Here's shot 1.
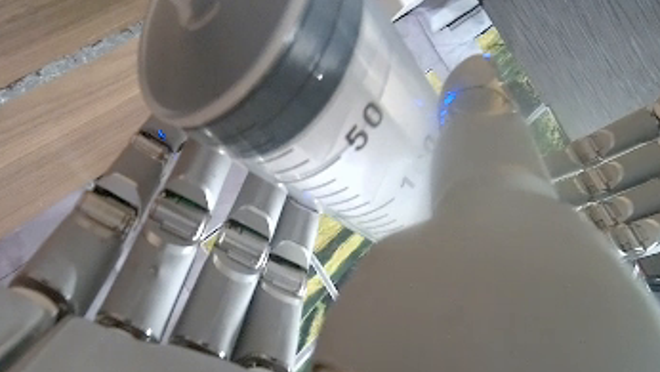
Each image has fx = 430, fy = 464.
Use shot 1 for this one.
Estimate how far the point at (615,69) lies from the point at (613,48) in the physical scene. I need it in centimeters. 7cm
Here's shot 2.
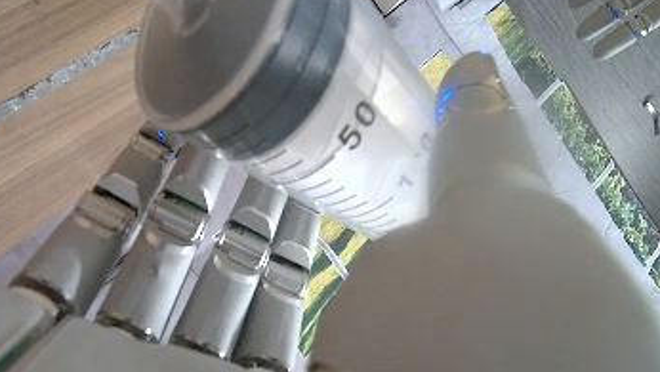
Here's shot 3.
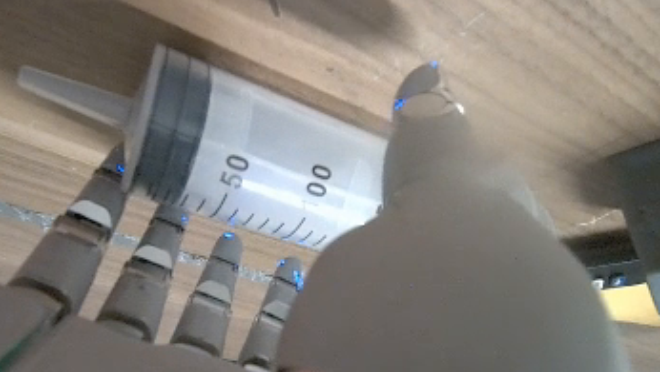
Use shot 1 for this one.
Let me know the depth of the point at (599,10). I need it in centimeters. 164cm
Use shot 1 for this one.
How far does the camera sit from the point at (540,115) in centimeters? 101cm
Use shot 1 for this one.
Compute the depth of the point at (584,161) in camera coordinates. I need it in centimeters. 31cm
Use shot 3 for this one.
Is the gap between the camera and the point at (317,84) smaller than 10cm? no
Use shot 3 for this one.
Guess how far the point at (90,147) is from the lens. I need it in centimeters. 19cm
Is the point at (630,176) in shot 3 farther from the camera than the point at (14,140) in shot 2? no
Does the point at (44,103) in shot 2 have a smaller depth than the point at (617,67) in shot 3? no
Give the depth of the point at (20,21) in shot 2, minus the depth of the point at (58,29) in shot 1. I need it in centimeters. -3cm
